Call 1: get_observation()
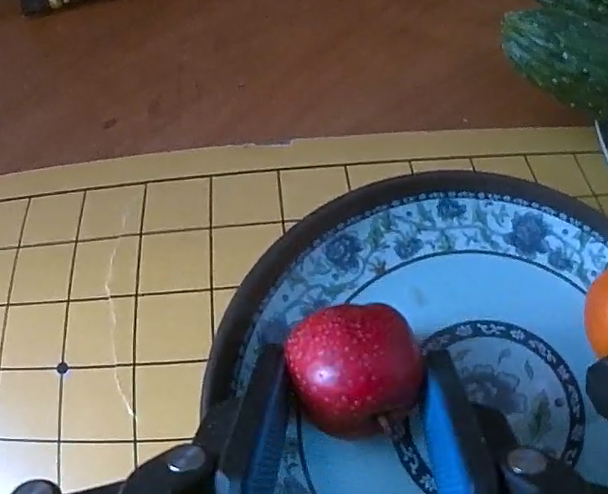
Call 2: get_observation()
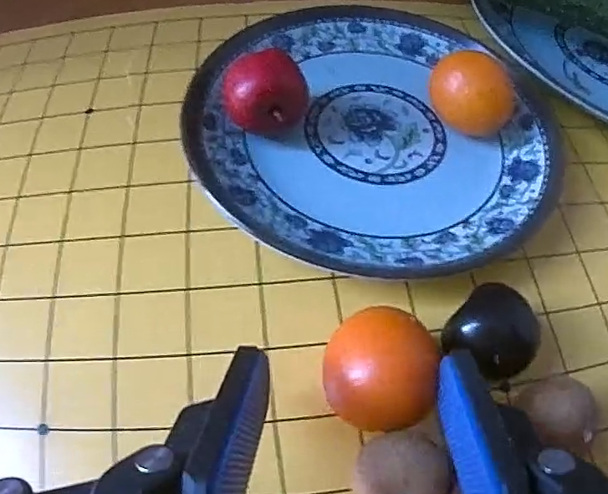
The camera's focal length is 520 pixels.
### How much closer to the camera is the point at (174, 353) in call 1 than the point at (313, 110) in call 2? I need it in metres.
0.060 metres

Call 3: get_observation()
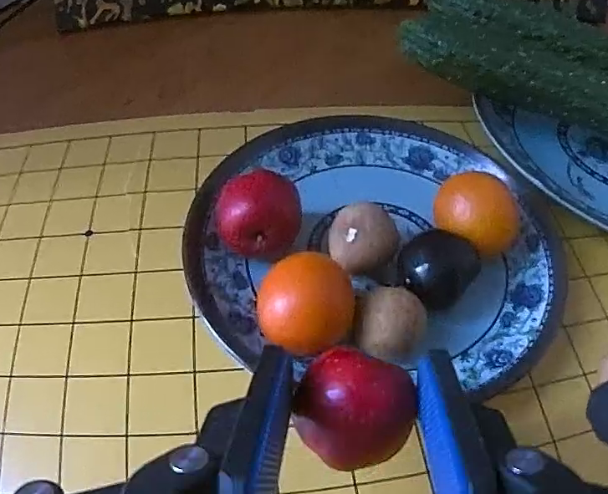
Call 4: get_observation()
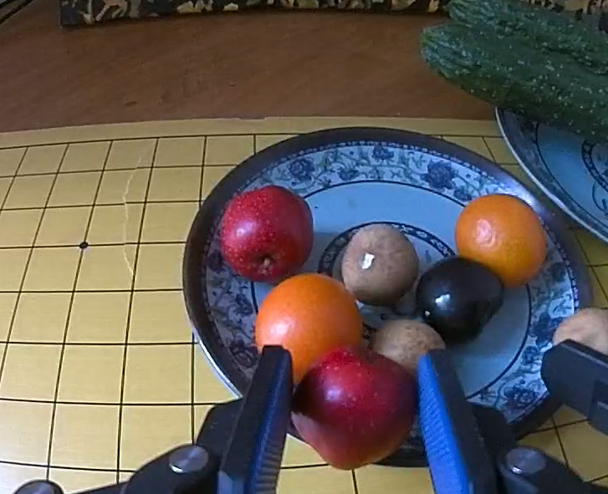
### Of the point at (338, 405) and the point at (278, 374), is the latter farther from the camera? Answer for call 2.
Yes

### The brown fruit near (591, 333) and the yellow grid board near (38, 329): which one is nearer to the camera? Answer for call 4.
The brown fruit

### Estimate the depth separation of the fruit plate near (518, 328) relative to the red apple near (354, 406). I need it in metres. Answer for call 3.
0.063 metres

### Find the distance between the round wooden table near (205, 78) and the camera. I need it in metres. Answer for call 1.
0.214 metres

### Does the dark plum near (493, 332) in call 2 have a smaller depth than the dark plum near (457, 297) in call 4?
Yes

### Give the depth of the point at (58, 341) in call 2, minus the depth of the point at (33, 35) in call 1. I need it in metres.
-0.091 metres

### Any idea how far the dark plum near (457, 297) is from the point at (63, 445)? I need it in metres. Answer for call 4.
0.134 metres

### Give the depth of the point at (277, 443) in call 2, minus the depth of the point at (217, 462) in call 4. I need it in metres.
0.056 metres

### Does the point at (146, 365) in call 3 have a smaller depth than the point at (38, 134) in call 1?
Yes

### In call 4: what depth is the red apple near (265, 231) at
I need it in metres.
0.162 metres

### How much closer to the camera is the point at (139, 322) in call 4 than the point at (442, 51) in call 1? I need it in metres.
0.052 metres

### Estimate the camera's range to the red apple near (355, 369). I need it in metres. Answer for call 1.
0.103 metres

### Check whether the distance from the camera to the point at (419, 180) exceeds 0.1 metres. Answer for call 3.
Yes

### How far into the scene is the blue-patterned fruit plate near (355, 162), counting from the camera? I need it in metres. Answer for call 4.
0.221 metres

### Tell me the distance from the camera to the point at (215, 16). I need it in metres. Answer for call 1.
0.241 metres

